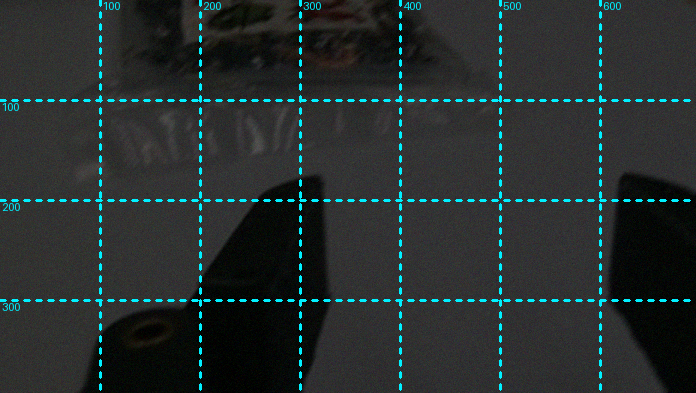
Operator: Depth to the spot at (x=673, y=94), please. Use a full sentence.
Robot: The distance from the camera to the spot at (x=673, y=94) comes out to 28.8 centimeters.
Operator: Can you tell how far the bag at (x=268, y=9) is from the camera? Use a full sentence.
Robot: The bag at (x=268, y=9) is at a depth of 31.8 centimeters.
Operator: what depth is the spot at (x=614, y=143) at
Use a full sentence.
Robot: The depth at the spot at (x=614, y=143) is 25.8 centimeters.
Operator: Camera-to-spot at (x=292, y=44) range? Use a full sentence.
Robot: Judging by eye, the spot at (x=292, y=44) is 29.4 centimeters from the camera.
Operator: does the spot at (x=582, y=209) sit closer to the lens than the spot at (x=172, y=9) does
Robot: yes
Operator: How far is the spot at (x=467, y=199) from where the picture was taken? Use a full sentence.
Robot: The spot at (x=467, y=199) appears at a camera distance of 23.0 centimeters.
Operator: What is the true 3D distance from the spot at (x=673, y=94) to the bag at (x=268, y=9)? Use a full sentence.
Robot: The real-world distance between the spot at (x=673, y=94) and the bag at (x=268, y=9) is approximately 22.1 centimeters.
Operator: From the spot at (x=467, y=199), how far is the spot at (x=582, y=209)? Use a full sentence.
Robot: The spot at (x=467, y=199) and the spot at (x=582, y=209) are 4.7 centimeters apart.
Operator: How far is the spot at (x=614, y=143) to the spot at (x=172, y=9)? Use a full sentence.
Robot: Measured in 3D, the distance from the spot at (x=614, y=143) to the spot at (x=172, y=9) is 23.7 centimeters.
